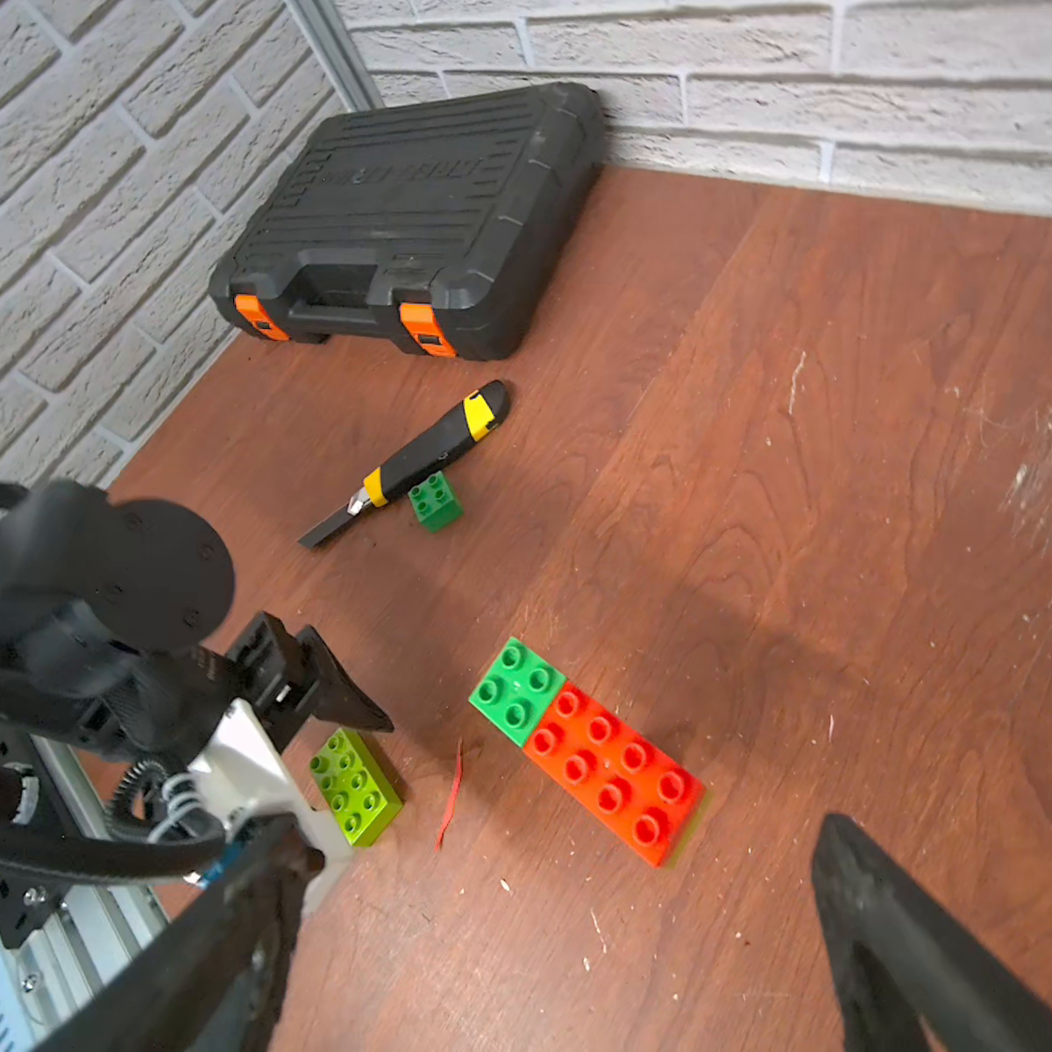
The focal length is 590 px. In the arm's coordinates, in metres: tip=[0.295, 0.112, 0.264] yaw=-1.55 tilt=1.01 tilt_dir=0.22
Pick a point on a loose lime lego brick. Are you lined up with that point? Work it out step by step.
Loose lime lego brick: at (356, 785)
Spot straight below the gripper: (677, 865)
Error right in the image ≈ -0.211 m
Error up in the image ≈ 0.041 m
Image right, in the arm's axes = (cos(yaw), sin(yaw)) = (cos(-1.55), sin(-1.55)) = (0.021, -1.000)
Image up, in the arm's axes = (-sin(yaw), cos(yaw)) = (1.000, 0.021)
Move = error right * image right + error up * image up = -0.211 * (0.021, -1.000) + 0.041 * (1.000, 0.021) = (0.037, 0.212) m
Goal = tip + move = (0.295, 0.112) + (0.037, 0.212) = (0.332, 0.324) m
Distance to move = sqrt(0.037^2 + 0.212^2) = 0.215 m
Lined up (within 0.02 m)? 0.215 >= 0.02, so no
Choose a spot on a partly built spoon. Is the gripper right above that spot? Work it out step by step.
Partly built spoon: at (596, 764)
Spot straight below the gripper: (677, 865)
Error right in the image ≈ -0.025 m
Error up in the image ≈ 0.031 m
Image right, in the arm's axes = (cos(yaw), sin(yaw)) = (cos(-1.55), sin(-1.55)) = (0.021, -1.000)
Image up, in the arm's axes = (-sin(yaw), cos(yaw)) = (1.000, 0.021)
Move = error right * image right + error up * image up = -0.025 * (0.021, -1.000) + 0.031 * (1.000, 0.021) = (0.030, 0.026) m
Goal = tip + move = (0.295, 0.112) + (0.030, 0.026) = (0.325, 0.138) m
Distance to move = sqrt(0.030^2 + 0.026^2) = 0.040 m
Lined up (within 0.02 m)? 0.040 >= 0.02, so no
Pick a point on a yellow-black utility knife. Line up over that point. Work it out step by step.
Yellow-black utility knife: at (423, 456)
Spot straight below the gripper: (677, 865)
Error right in the image ≈ -0.194 m
Error up in the image ≈ 0.273 m
Image right, in the arm's axes = (cos(yaw), sin(yaw)) = (cos(-1.55), sin(-1.55)) = (0.021, -1.000)
Image up, in the arm's axes = (-sin(yaw), cos(yaw)) = (1.000, 0.021)
Move = error right * image right + error up * image up = -0.194 * (0.021, -1.000) + 0.273 * (1.000, 0.021) = (0.269, 0.200) m
Goal = tip + move = (0.295, 0.112) + (0.269, 0.200) = (0.564, 0.312) m
Distance to move = sqrt(0.269^2 + 0.200^2) = 0.335 m
Lined up before moving (within 0.02 m)? 0.335 >= 0.02, so no
